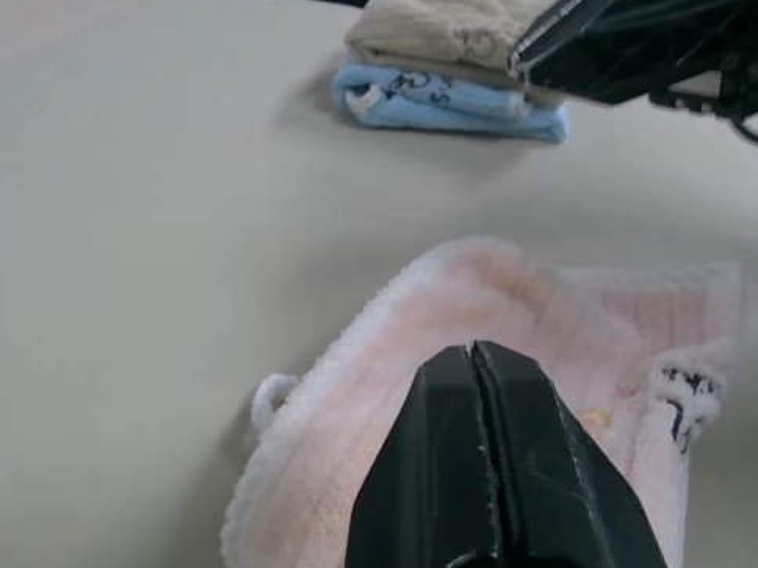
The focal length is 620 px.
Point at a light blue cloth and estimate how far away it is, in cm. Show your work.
Position in the image: (390, 97)
Edge pixels: (333, 90), (567, 122)
Apparent span = sqrt((567 - 333)^2 + (122 - 90)^2) = 236 px
Real span: about 16.7 cm
Distance = focal length * real span / apparent span = 620 * 16.7 / 236 = 43.9 cm
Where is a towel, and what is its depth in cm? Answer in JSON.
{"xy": [635, 348], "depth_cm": 22.1}
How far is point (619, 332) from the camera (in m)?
0.224
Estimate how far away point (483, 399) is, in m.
0.076
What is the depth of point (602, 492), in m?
0.065
